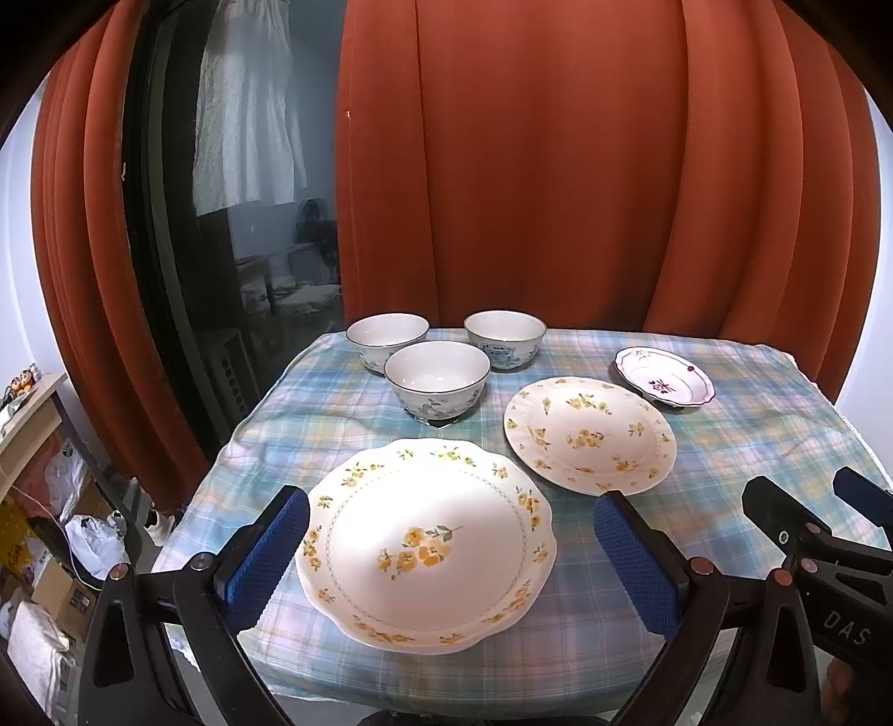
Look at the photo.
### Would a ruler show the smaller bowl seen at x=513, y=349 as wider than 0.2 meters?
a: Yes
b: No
b

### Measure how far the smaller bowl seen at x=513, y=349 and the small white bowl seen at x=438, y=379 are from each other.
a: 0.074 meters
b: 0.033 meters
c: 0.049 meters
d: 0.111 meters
d

